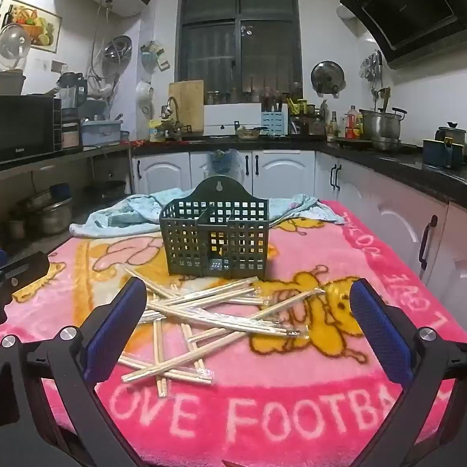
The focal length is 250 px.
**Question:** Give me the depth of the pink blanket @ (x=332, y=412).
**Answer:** Roughly 6.7 in.

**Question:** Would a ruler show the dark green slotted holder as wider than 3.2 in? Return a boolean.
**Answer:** True

